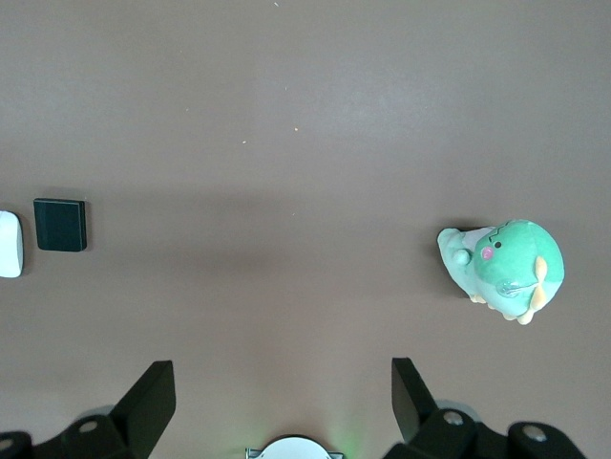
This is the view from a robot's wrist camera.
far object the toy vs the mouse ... the mouse
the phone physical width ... 78 mm
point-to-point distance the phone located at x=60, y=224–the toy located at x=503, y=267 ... 654 mm
